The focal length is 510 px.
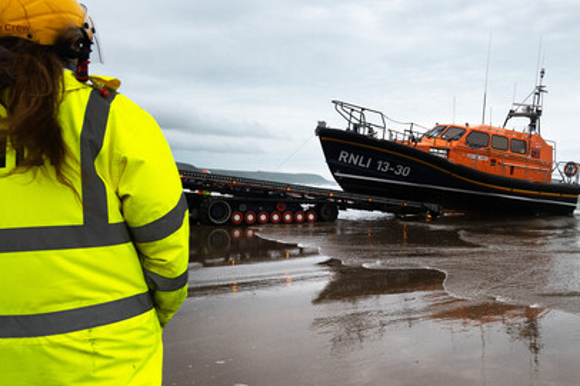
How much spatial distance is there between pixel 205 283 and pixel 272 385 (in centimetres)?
315

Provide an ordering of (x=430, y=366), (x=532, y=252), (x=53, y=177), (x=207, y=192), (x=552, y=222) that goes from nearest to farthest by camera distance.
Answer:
(x=53, y=177)
(x=430, y=366)
(x=532, y=252)
(x=207, y=192)
(x=552, y=222)

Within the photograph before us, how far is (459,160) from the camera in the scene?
1570 centimetres

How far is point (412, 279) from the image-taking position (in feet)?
20.2

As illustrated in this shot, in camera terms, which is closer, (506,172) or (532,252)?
(532,252)

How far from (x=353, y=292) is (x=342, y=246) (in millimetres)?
3896

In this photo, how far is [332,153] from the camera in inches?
575

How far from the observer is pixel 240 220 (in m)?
12.8

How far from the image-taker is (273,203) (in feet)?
43.7

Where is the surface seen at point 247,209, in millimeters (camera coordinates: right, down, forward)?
(-973, 433, 12853)

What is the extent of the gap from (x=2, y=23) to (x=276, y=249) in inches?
308

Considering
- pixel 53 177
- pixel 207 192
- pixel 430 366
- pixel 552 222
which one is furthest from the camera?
pixel 552 222

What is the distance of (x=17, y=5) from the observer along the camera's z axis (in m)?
1.38

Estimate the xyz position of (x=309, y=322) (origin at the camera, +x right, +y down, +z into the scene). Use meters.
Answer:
(0.19, 1.13, 4.40)

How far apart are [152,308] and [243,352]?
2385mm

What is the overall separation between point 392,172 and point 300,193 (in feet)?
9.74

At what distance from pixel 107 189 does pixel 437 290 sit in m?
4.82

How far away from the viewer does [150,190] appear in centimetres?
129

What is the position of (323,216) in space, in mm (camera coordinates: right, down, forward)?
(1025, 691, 14382)

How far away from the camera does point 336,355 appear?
3549mm

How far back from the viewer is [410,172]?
47.9 feet

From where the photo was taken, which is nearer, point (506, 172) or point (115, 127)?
point (115, 127)

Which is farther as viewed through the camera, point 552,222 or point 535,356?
point 552,222
